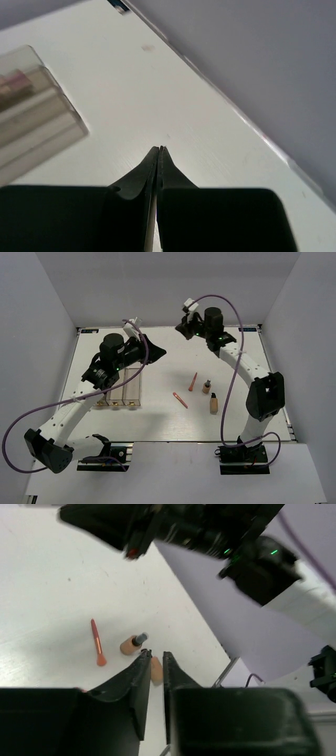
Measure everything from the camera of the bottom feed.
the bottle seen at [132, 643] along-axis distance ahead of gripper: 0.210 m
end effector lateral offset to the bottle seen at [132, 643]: 0.072 m left
